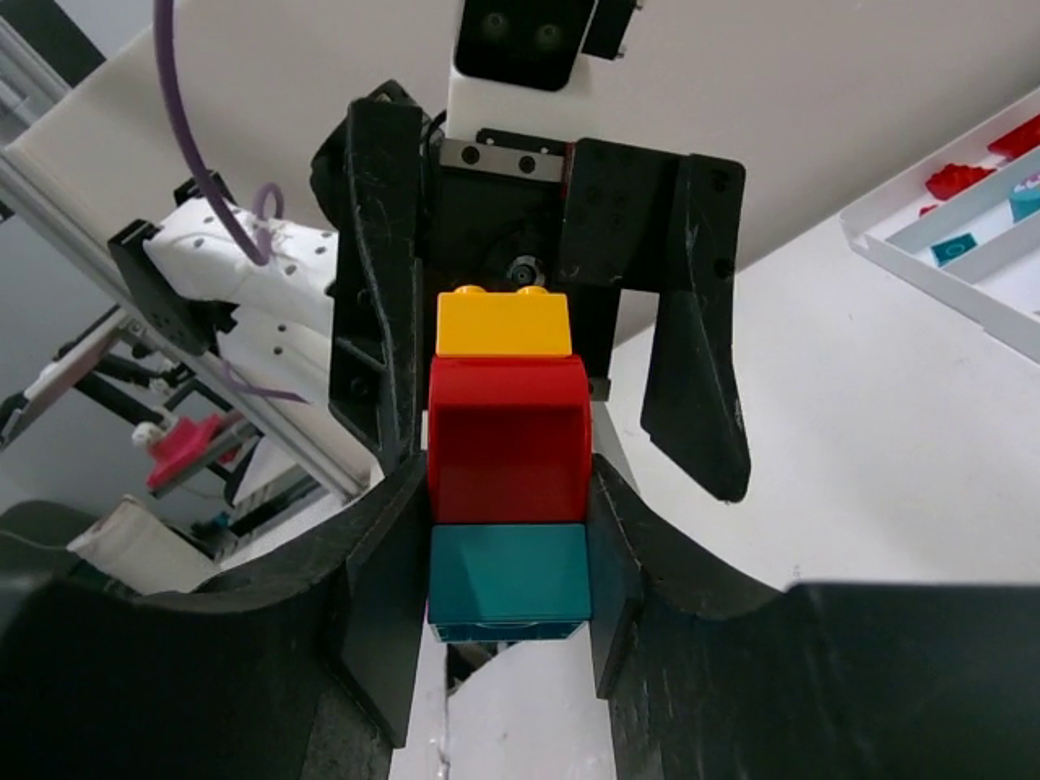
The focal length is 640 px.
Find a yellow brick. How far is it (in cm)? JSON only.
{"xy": [481, 324], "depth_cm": 14.5}
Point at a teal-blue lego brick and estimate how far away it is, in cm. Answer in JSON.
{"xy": [507, 584], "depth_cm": 12.3}
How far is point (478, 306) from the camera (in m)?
0.15
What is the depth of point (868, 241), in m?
0.60
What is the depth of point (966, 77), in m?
0.71
